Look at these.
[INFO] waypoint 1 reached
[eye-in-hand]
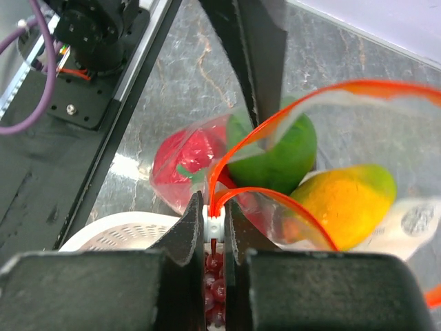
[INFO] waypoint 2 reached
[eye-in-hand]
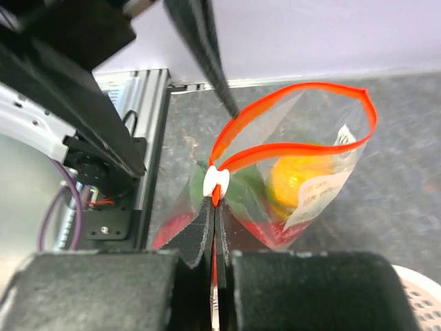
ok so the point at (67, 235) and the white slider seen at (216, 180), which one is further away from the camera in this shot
the point at (67, 235)
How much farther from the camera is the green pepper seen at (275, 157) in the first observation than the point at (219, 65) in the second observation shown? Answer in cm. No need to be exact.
7 centimetres
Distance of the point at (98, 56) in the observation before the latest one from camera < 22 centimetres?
no
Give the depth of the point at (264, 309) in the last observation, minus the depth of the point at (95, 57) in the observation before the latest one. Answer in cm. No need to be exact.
-28 centimetres
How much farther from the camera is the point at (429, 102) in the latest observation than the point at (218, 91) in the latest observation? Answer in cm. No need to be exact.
approximately 37 centimetres
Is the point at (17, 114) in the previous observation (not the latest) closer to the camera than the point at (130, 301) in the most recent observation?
no
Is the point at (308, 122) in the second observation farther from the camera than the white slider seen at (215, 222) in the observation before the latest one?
yes
